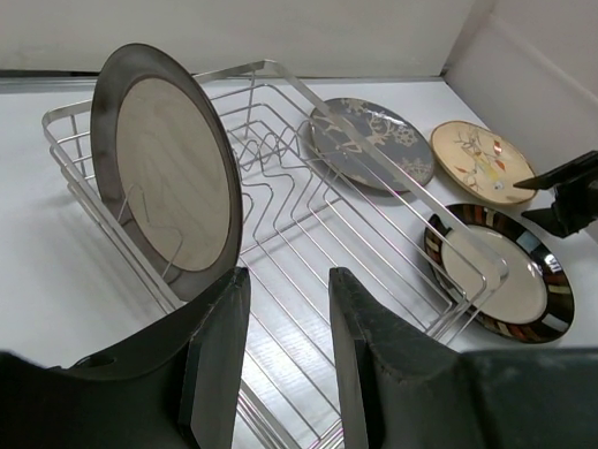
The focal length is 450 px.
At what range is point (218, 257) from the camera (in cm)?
36.4

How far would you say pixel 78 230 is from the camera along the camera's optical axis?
47.4cm

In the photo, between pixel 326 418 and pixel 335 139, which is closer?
pixel 326 418

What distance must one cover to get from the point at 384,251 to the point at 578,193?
0.293 metres

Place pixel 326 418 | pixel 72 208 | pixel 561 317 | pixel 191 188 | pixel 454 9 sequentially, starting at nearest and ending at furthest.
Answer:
pixel 191 188 → pixel 326 418 → pixel 72 208 → pixel 561 317 → pixel 454 9

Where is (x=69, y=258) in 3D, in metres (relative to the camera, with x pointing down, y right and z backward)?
(0.034, -0.230, -0.452)

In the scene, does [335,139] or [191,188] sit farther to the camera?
[335,139]

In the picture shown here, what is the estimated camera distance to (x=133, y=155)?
419 millimetres

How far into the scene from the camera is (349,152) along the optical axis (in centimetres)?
67.1

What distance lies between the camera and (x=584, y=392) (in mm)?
32

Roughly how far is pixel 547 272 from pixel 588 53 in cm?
40.4

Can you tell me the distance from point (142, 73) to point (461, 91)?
0.807 metres

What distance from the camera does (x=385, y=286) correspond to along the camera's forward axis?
54.4cm

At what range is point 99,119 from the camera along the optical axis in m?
0.425

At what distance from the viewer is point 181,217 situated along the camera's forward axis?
1.292ft

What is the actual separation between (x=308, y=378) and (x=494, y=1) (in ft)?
2.745

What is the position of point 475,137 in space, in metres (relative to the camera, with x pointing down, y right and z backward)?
(-0.156, 0.317, -0.804)

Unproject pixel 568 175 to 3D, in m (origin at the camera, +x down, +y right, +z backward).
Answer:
(-0.070, 0.386, -0.634)

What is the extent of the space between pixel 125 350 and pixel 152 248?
373mm

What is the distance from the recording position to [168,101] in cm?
35.4

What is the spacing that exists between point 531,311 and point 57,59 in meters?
0.715

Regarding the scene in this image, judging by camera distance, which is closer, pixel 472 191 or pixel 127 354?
pixel 127 354

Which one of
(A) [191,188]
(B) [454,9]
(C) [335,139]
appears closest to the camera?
(A) [191,188]
